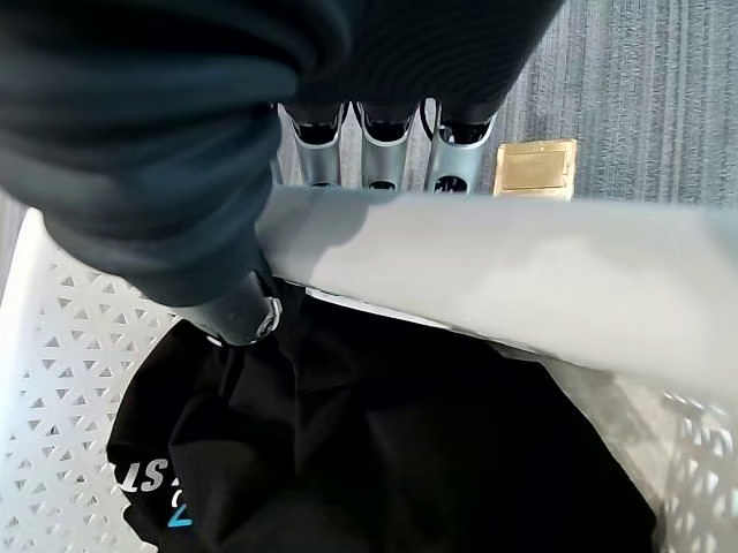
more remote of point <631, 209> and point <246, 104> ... Point <631, 209>
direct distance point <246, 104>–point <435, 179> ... 10 centimetres
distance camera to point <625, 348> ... 7 centimetres
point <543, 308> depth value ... 8 centimetres
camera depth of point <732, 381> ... 7 centimetres
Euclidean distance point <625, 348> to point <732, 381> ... 2 centimetres
